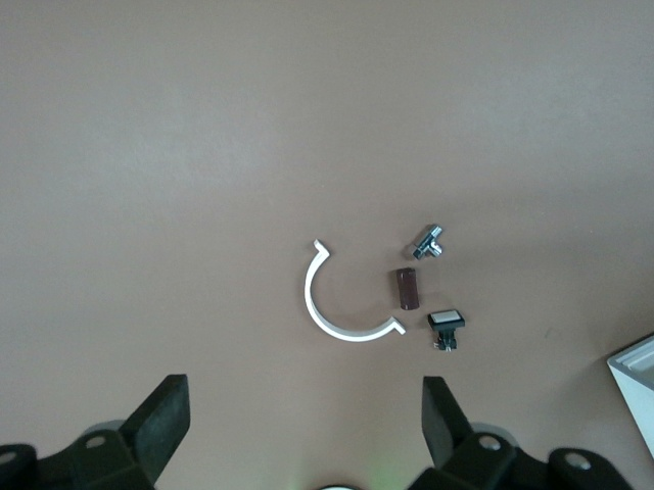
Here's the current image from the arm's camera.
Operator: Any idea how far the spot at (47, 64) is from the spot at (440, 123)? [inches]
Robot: roughly 22.4 in
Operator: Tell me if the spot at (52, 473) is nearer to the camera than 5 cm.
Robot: No.
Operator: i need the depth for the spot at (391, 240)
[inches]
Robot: It's roughly 24.2 in from the lens.
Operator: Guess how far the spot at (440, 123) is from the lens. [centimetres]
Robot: Depth: 58.3 cm.
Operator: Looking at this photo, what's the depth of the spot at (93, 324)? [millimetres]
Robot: It's roughly 629 mm from the lens.
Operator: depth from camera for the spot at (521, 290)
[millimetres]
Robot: Somewhere near 635 mm.
